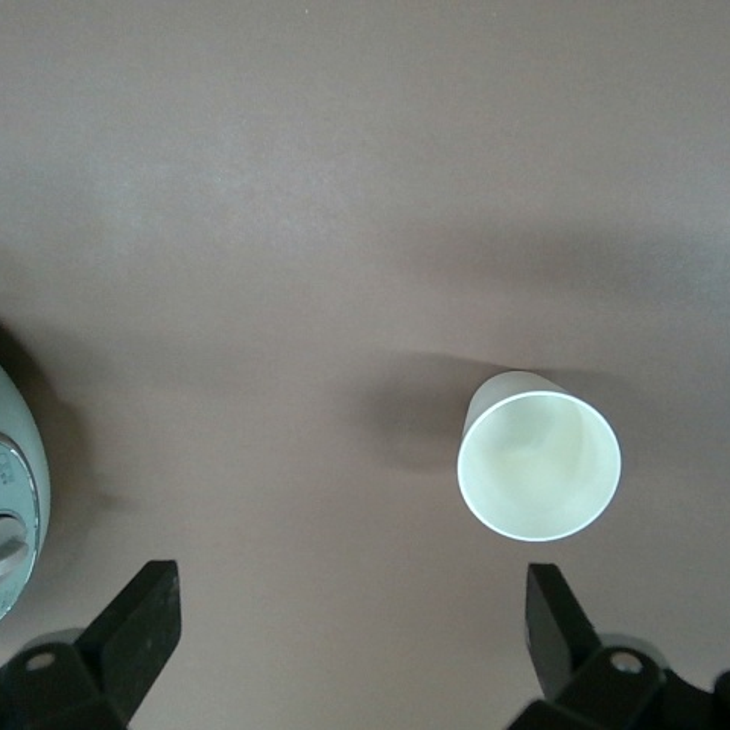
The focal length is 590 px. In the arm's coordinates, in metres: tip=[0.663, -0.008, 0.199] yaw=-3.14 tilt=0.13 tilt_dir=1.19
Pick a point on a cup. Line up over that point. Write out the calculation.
Cup: at (539, 452)
Spot straight below the gripper: (388, 404)
Offset right in the picture ≈ 0.091 m
Offset up in the picture ≈ -0.027 m
Picture right, in the arm's axes = (cos(yaw), sin(yaw)) = (cos(-3.14), sin(-3.14)) = (-1.000, -0.002)
Picture up, in the arm's axes = (-sin(yaw), cos(yaw)) = (0.002, -1.000)
Move = offset right × picture right + offset up × picture up = 0.091 × (-1.000, -0.002) + (-0.027) × (0.002, -1.000) = (-0.091, 0.027) m
Target = tip + move = (0.663, -0.008) + (-0.091, 0.027) = (0.572, 0.019) m
Distance to move = √((-0.091)² + 0.027²) = 0.095 m
Lined up to begin with (within 0.02 m)? 0.095 ≥ 0.02, so no
